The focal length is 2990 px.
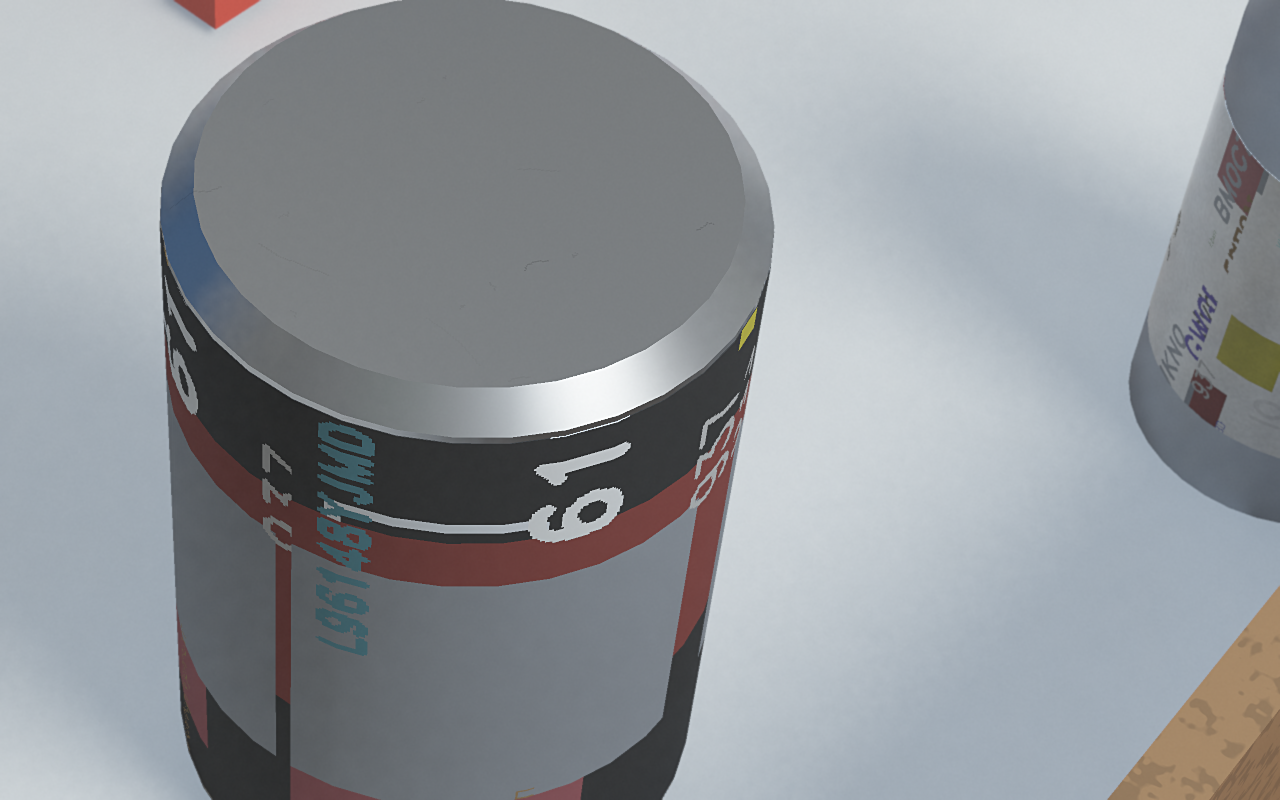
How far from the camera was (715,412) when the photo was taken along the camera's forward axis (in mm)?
359

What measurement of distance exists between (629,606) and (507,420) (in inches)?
1.78

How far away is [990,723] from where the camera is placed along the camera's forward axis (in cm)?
44.8

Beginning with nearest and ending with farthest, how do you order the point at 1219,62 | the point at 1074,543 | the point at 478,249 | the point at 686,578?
the point at 478,249, the point at 686,578, the point at 1074,543, the point at 1219,62

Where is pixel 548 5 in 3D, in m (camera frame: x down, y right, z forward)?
(-0.072, -0.017, 0.545)

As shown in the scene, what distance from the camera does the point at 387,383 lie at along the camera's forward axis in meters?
0.337

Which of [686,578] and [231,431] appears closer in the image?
[231,431]

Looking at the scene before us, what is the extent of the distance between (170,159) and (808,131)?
19.0 centimetres

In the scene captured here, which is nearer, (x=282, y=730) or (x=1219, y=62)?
(x=282, y=730)

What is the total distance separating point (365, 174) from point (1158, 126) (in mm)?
222

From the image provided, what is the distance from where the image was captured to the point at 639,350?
0.343m

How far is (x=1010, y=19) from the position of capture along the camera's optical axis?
554 millimetres

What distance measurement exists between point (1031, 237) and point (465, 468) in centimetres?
20.0

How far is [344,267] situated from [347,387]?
1.7 cm

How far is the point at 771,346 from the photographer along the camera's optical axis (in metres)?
0.494

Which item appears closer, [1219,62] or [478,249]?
[478,249]

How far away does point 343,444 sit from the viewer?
0.341 meters

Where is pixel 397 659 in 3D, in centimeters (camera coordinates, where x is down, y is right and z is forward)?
(3.2, -3.0, 36.9)

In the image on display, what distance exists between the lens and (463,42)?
1.227 ft

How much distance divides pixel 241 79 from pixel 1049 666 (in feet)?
0.538

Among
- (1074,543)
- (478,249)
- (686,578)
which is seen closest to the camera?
(478,249)

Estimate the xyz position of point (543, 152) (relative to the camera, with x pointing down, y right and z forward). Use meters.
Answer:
(-0.030, -0.012, 0.362)

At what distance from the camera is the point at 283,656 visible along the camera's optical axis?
1.240 ft
